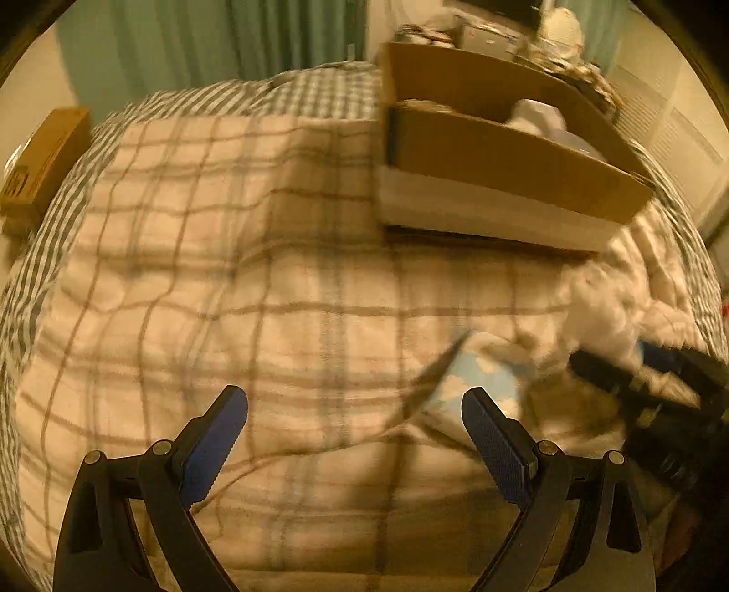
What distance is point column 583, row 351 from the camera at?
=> 111 mm.
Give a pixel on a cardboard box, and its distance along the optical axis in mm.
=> column 501, row 150, 114 mm
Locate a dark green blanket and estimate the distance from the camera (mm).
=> No dark green blanket in view.
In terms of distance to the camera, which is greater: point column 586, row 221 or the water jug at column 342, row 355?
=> Not in frame.
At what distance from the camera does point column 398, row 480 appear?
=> 117 mm.
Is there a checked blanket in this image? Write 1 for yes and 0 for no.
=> 1
